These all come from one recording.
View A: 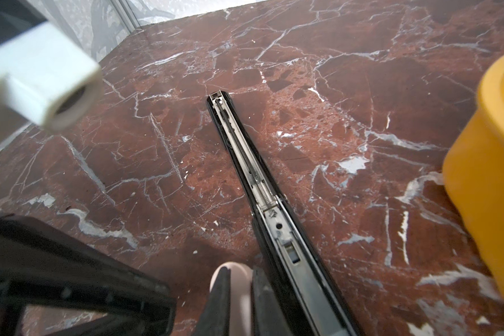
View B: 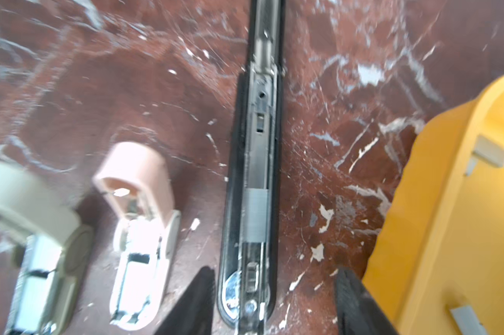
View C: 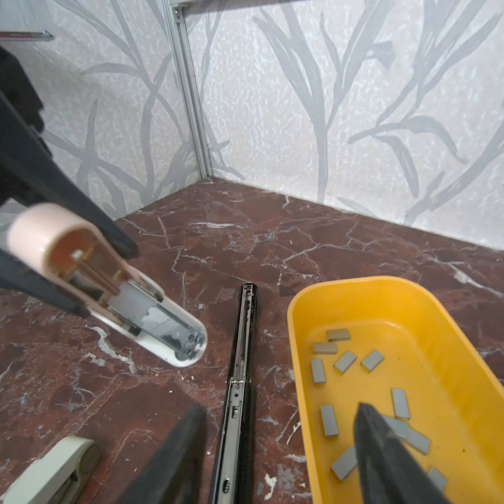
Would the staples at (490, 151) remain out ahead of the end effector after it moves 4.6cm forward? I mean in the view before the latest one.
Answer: yes
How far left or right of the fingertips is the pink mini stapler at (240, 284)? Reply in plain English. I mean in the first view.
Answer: Looks like 0.2cm to the right.
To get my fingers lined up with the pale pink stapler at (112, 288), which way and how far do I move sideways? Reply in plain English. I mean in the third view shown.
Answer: Roughly 7.0cm to the left.
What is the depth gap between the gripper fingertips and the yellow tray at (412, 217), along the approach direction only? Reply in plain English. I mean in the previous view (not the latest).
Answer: The yellow tray at (412, 217) is 4.5cm ahead.
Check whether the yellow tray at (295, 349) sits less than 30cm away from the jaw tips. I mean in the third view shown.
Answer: yes
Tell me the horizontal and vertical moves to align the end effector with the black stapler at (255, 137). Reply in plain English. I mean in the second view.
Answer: Needs 0.8cm to the left and 1.6cm up to point at the black stapler at (255, 137).
